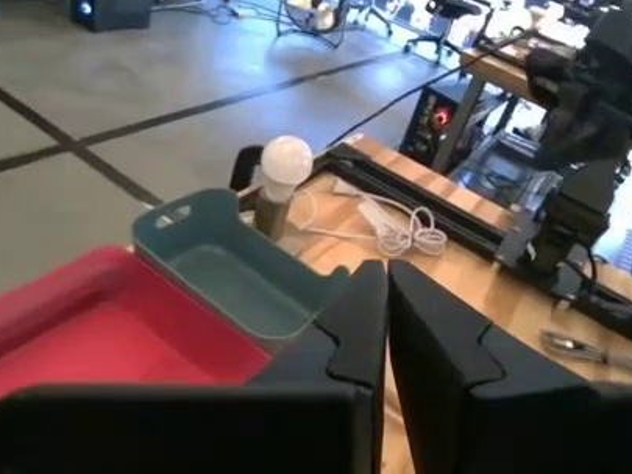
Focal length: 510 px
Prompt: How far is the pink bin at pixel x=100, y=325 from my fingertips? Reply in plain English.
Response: The gap between the jaw tips and the pink bin is about 0.443 m.

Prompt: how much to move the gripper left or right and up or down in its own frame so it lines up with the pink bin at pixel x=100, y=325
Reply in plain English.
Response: The alignment correction needed for the pink bin at pixel x=100, y=325 in gripper coordinates is 0.237 m to the left and 0.217 m down.

